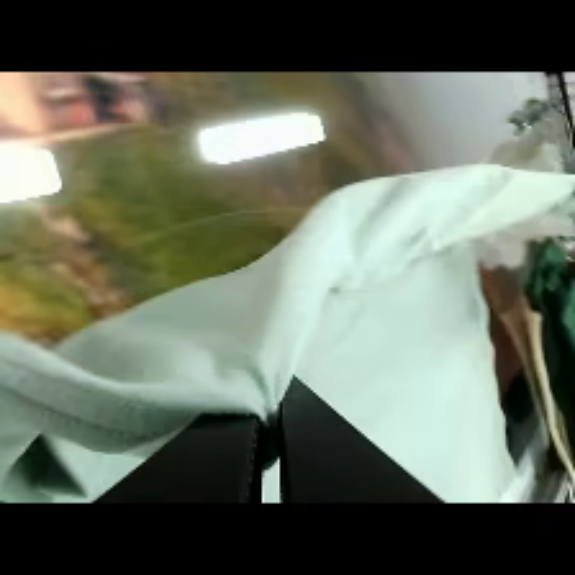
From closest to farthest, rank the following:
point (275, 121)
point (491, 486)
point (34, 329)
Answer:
point (34, 329) → point (275, 121) → point (491, 486)

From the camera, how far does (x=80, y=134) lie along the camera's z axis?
1.171 feet

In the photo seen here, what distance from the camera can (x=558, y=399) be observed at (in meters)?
0.878

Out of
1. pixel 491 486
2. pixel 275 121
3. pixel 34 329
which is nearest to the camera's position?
pixel 34 329

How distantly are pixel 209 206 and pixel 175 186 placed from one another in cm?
3.2

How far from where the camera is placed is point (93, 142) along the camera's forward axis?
0.363 metres

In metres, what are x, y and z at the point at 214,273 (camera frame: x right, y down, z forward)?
(-0.037, -0.017, 0.431)

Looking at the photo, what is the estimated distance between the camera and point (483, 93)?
2.819 ft

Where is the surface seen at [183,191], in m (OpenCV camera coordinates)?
(-0.057, -0.072, 0.416)

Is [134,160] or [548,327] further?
[548,327]

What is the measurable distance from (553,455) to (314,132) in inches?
25.60

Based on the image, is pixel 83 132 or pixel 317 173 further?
pixel 317 173

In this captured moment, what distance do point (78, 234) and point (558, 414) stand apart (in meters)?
0.778

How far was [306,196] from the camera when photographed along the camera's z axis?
523mm

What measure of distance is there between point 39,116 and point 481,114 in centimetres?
68.0

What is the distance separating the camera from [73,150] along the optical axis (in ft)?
1.156

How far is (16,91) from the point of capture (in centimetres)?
32.7

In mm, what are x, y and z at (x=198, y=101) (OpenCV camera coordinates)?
(-48, -137, 432)

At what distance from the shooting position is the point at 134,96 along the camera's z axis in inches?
15.29

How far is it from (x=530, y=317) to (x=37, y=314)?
2.278 feet

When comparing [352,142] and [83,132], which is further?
[352,142]

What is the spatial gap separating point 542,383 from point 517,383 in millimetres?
37

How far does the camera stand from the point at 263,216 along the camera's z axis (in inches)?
18.78
